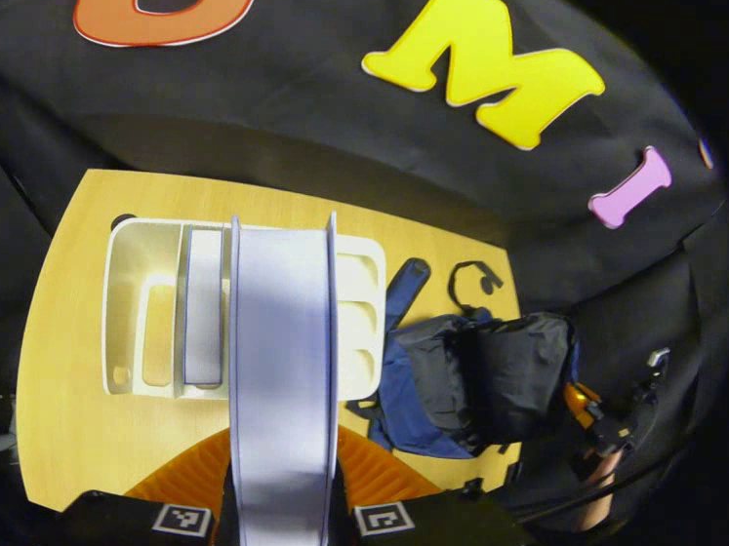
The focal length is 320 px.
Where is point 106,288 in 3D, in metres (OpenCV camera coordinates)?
(-0.269, 0.013, 0.245)

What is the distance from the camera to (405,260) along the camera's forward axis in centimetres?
68.7

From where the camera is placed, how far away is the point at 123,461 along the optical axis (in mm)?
266

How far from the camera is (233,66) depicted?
30.3cm

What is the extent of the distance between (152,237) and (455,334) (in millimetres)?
550

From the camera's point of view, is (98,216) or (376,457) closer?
(376,457)

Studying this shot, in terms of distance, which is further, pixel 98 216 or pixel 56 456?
pixel 98 216

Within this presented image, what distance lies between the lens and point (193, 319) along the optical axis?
225mm

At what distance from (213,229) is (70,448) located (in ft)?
1.446

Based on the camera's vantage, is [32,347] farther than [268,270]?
Yes

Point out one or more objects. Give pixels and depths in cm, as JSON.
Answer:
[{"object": "white bookshelf", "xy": [134, 318], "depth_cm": 36.0}]

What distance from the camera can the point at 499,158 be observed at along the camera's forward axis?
1.657ft

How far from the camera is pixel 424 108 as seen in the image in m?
0.407

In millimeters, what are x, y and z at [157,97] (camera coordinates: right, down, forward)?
(-282, -316, 317)

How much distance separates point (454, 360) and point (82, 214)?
79.2 cm

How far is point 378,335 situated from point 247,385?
0.990ft

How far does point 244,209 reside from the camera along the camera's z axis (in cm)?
55.6

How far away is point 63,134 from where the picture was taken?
1.038 ft
